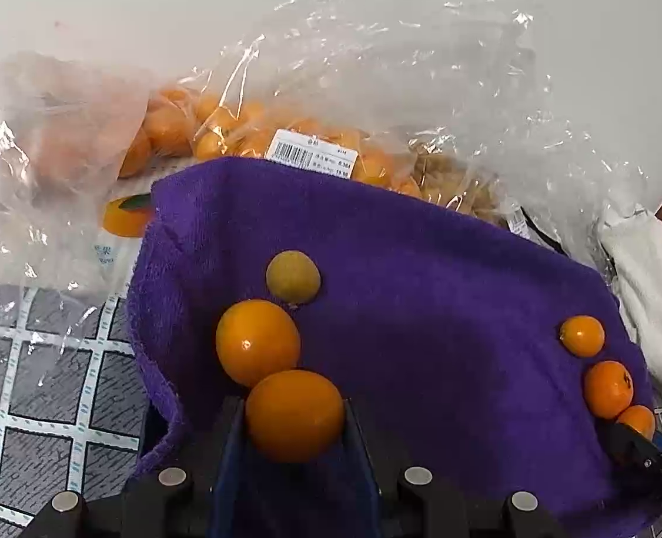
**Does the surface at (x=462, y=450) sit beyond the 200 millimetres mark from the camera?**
no

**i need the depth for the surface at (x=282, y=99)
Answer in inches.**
roughly 9.4 inches

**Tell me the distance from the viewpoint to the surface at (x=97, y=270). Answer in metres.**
roughly 0.152 metres

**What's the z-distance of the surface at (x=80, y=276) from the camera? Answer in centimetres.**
roughly 14.5 centimetres

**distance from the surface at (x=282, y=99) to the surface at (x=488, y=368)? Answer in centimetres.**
roughly 22.2 centimetres

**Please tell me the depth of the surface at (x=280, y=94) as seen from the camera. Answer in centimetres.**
roughly 23.6 centimetres

